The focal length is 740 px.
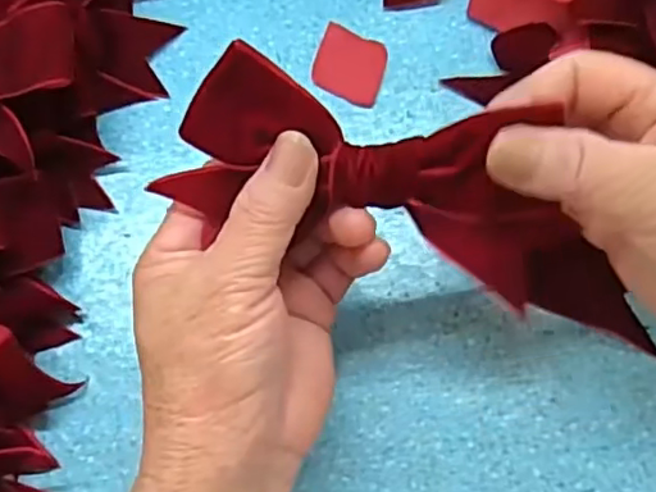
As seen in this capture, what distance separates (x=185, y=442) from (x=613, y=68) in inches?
7.12

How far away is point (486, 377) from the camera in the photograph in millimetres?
305

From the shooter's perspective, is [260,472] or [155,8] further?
[155,8]

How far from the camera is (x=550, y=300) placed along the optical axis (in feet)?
1.01

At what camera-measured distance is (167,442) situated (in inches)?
8.89

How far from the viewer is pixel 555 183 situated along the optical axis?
0.775 ft

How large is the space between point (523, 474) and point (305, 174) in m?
0.15

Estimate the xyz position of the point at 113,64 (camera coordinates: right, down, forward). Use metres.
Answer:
(-0.104, -0.088, 0.359)

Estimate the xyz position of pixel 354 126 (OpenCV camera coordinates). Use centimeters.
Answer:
(1.2, -5.6, 34.5)

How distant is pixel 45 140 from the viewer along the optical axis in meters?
0.34

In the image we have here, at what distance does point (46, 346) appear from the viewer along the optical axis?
319mm

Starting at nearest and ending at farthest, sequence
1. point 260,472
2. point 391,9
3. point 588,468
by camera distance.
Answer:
point 260,472 → point 588,468 → point 391,9

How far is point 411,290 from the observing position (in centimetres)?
31.9

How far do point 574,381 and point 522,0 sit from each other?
7.15 inches

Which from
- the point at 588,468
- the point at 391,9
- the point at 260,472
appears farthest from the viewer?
the point at 391,9

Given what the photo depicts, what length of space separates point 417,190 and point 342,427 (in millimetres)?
108

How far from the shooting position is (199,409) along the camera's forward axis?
22.3 centimetres

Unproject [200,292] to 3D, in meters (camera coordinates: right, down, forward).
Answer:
(-0.040, 0.014, 0.233)

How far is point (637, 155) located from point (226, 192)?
13.3 centimetres

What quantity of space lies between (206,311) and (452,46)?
200 mm

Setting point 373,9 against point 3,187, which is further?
point 373,9

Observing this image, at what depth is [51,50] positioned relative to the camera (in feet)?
1.05

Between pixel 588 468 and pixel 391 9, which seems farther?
pixel 391 9
